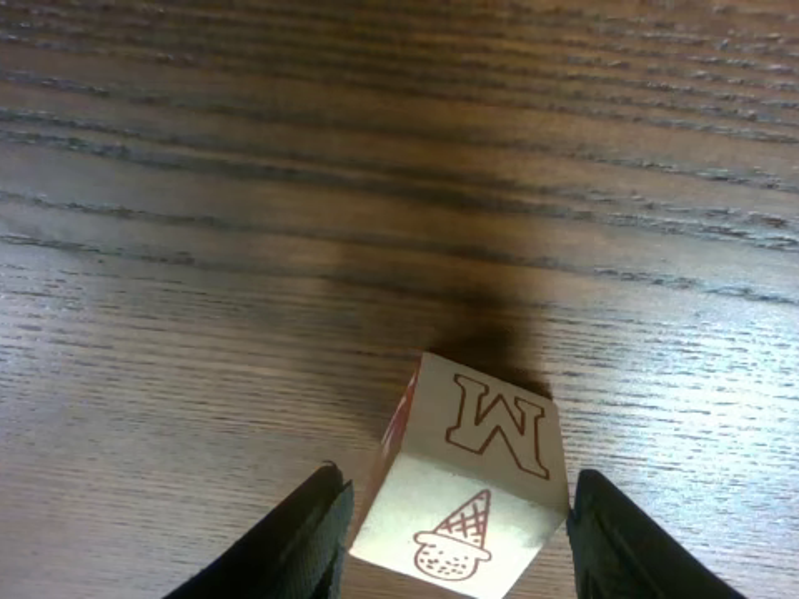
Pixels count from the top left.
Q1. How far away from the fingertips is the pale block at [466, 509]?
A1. 7 millimeters

